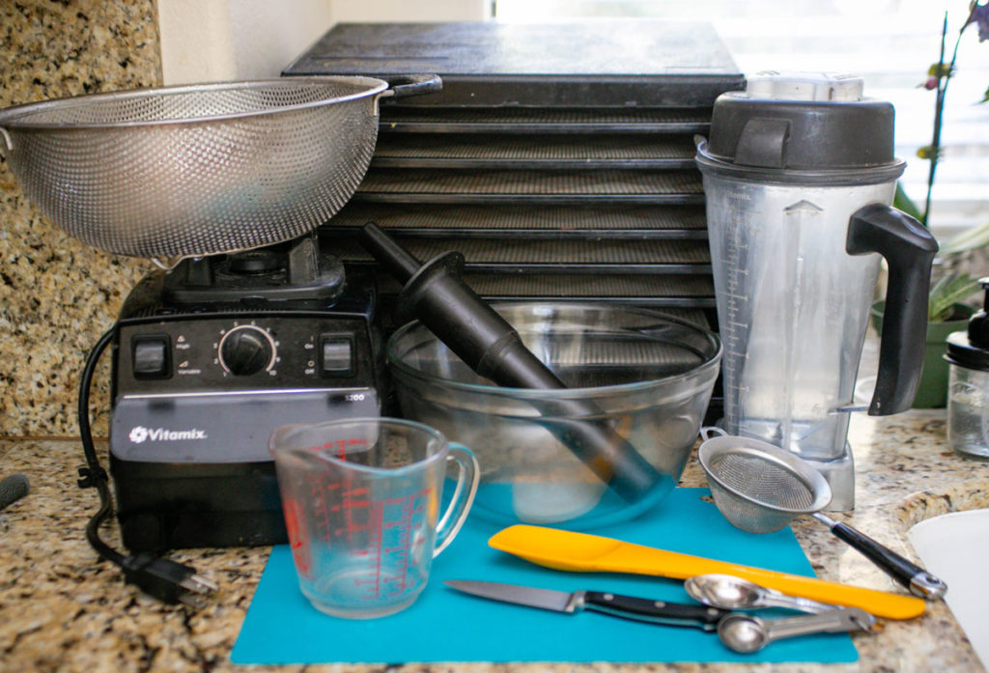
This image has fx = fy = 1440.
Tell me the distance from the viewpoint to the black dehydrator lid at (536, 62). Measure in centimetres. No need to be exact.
The black dehydrator lid at (536, 62) sits about 124 centimetres away.
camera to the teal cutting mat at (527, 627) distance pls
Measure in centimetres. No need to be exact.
Somewhere near 94 centimetres.
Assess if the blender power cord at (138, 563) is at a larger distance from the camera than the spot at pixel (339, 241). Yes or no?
no
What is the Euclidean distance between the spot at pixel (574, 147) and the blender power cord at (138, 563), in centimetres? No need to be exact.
Around 50 centimetres.
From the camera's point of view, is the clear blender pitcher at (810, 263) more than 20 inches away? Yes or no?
yes
